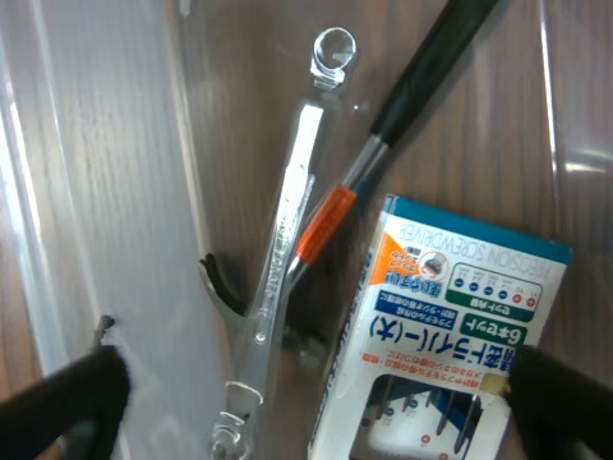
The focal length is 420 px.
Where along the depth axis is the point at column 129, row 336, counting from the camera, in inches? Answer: 7.8 inches
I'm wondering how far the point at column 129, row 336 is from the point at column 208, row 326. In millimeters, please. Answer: 38 millimeters
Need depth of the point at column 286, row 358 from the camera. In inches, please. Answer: 7.8 inches
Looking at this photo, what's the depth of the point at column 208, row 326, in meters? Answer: 0.197 meters
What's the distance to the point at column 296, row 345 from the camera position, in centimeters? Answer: 19.8 centimeters
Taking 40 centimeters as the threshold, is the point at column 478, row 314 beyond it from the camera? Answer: no
